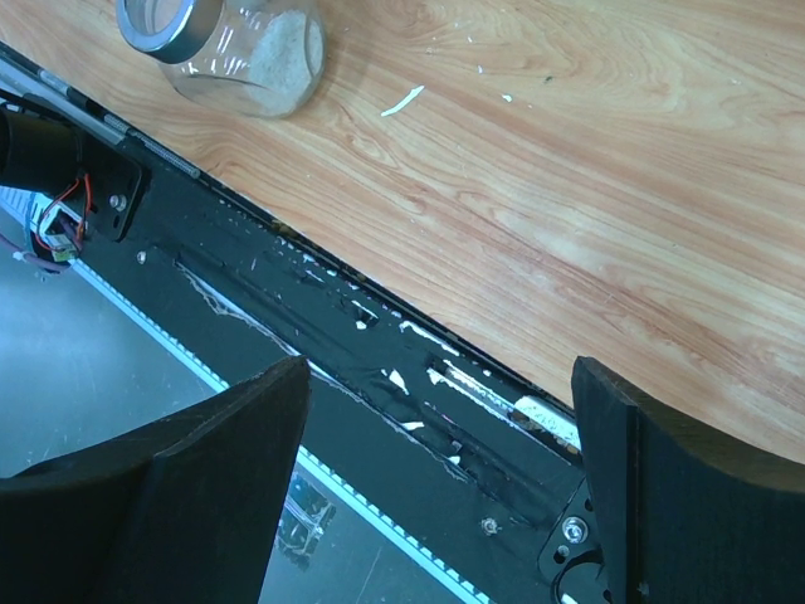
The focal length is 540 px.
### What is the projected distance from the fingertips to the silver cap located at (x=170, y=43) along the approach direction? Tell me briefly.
Still 206 millimeters.

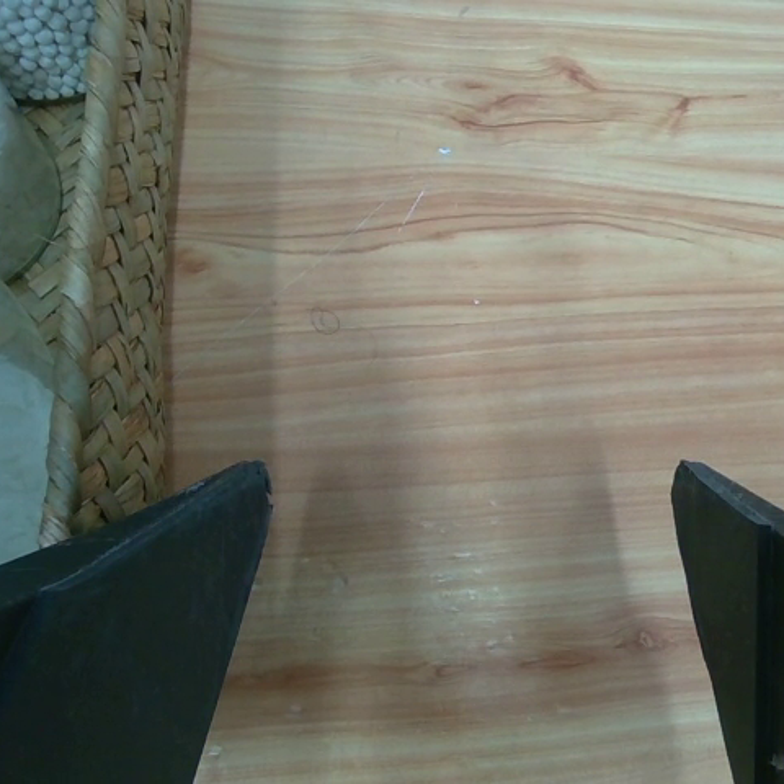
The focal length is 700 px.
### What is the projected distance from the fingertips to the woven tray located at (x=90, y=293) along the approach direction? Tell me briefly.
Still 27 millimeters.

